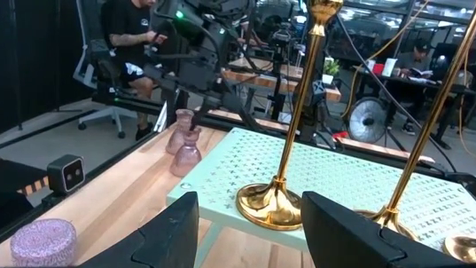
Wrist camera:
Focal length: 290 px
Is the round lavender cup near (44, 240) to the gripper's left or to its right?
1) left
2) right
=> 1
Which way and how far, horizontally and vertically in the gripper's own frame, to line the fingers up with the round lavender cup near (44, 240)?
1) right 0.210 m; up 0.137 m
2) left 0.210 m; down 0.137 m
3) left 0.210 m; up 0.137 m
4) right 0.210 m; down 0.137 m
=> 2
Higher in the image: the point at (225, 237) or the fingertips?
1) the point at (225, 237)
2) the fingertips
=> 2
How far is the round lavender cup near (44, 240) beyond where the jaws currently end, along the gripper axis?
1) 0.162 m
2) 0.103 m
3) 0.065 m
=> 1
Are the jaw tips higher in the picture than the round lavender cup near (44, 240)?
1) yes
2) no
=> 1
